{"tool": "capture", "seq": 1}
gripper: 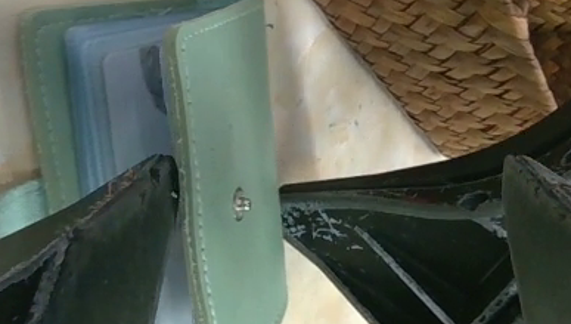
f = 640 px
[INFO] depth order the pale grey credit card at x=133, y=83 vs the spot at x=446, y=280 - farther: spot at x=446, y=280
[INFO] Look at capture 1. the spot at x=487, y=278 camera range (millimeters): 206
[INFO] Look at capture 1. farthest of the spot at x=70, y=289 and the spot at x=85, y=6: spot at x=85, y=6
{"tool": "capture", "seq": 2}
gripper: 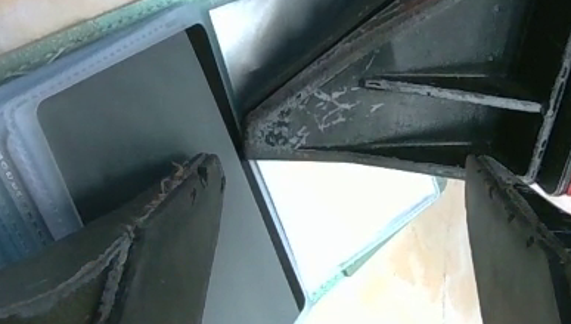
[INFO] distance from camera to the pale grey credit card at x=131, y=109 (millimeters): 150
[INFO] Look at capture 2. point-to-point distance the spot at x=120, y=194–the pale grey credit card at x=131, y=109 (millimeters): 19
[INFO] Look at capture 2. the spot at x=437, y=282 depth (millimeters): 265
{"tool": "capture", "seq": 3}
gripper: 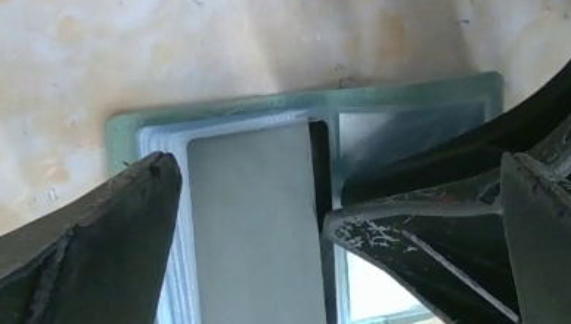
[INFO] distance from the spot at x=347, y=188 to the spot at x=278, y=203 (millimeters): 28
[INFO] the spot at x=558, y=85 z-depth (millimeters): 192
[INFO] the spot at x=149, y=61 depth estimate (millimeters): 229
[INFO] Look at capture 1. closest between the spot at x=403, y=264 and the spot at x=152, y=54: spot at x=152, y=54
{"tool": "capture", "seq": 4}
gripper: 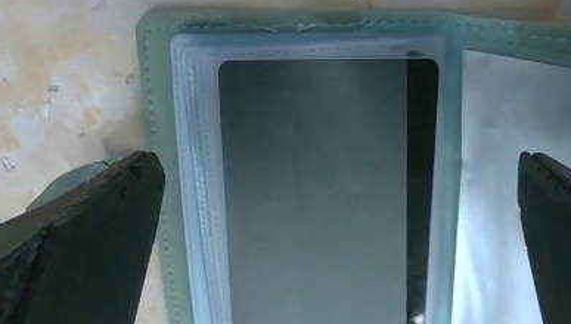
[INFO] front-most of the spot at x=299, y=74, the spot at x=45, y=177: spot at x=299, y=74
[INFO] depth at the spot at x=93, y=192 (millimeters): 122
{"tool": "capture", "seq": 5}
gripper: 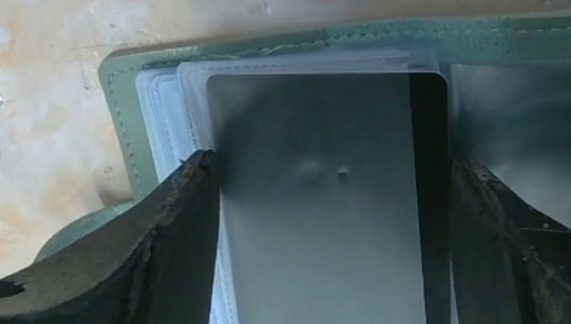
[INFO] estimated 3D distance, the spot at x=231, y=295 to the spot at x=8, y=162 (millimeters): 73
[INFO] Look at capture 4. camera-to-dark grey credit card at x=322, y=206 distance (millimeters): 175
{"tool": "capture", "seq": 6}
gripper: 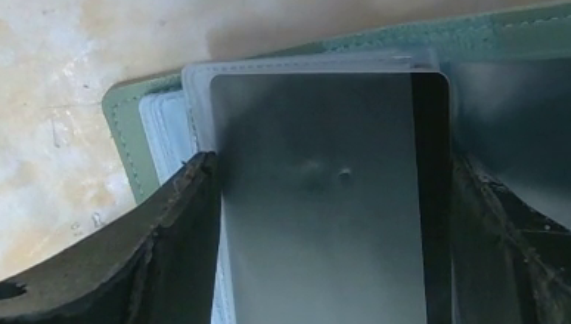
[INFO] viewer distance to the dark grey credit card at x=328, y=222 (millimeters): 155
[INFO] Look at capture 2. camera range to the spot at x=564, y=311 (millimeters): 83
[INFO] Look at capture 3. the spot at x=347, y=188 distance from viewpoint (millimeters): 254
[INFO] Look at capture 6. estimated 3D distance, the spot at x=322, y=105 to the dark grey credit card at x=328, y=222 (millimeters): 29
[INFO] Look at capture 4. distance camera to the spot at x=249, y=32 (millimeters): 165
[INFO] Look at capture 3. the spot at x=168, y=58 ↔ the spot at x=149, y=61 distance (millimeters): 7
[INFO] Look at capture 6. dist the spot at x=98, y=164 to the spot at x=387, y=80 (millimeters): 82
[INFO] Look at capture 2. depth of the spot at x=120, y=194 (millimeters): 149
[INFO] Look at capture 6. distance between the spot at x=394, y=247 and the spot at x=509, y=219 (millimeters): 53
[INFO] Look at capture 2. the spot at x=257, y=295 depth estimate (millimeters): 183
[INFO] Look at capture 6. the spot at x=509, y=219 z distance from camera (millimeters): 103
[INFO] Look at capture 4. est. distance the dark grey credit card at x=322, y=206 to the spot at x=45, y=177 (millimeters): 82
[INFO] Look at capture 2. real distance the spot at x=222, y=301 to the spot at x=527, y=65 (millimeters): 102
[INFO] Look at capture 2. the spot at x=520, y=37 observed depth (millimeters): 165
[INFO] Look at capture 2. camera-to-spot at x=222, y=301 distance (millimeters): 172
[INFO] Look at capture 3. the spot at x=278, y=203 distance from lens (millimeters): 249
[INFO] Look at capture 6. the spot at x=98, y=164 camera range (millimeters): 175
